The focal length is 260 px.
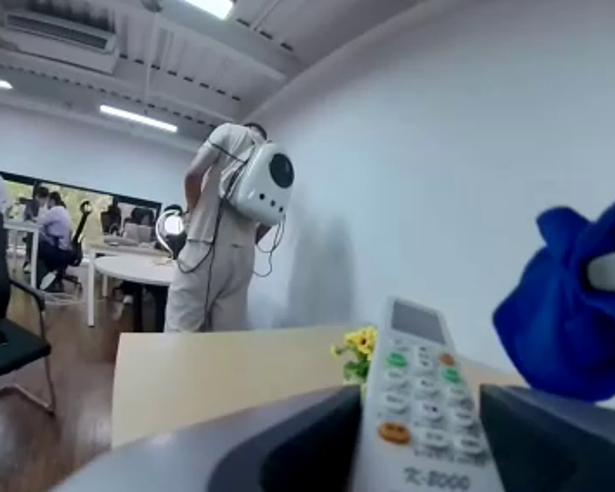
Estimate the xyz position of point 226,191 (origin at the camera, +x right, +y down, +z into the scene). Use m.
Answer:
(-0.384, -0.251, 1.275)

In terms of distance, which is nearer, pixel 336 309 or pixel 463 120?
pixel 463 120

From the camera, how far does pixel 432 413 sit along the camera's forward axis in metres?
0.086

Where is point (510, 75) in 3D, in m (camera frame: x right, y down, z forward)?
(0.721, -0.704, 0.712)

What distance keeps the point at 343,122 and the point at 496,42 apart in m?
0.992

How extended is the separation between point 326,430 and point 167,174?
4.891 metres

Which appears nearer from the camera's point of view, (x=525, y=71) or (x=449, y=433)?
(x=449, y=433)

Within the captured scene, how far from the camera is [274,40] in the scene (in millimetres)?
2201

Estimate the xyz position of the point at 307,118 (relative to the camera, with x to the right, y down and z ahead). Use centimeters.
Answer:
(-4.2, -99.3, 201.5)

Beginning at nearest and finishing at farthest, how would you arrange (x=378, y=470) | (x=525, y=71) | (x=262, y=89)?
(x=378, y=470)
(x=525, y=71)
(x=262, y=89)

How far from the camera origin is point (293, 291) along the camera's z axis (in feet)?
5.983

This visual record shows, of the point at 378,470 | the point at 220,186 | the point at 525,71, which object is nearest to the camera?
the point at 378,470

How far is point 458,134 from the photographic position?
89.8 cm

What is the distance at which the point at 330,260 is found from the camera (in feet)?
4.982

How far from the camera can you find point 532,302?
4.71 inches

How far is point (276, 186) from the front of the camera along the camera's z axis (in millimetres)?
1280

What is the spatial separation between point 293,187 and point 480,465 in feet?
6.664

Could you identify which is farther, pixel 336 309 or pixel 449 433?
pixel 336 309

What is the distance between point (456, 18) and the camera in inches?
37.79

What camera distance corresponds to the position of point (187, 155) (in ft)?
14.361

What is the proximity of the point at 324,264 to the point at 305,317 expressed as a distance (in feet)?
1.249

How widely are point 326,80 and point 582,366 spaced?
2264 mm

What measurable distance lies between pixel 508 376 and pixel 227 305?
1283 millimetres
